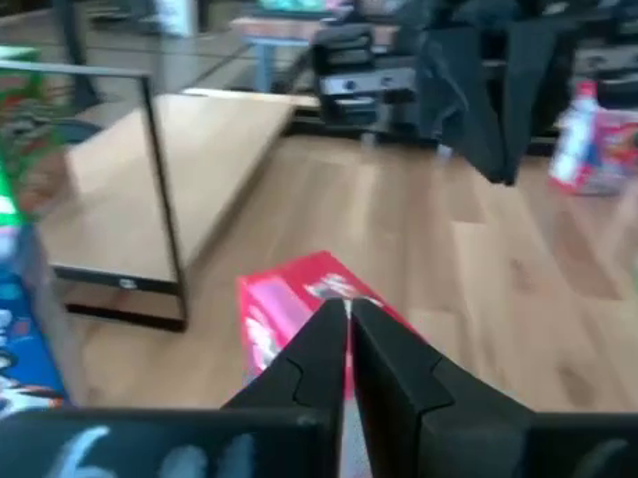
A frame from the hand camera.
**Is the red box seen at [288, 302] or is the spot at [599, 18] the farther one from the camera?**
spot at [599, 18]

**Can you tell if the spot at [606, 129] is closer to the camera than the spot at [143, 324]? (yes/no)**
No

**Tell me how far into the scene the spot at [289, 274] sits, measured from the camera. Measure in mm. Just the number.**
190

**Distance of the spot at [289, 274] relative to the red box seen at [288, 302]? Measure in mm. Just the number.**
17

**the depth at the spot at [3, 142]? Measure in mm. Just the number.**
313

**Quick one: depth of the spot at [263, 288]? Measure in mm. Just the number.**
183

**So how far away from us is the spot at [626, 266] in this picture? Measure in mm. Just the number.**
412

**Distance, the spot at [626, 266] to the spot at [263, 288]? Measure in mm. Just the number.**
380

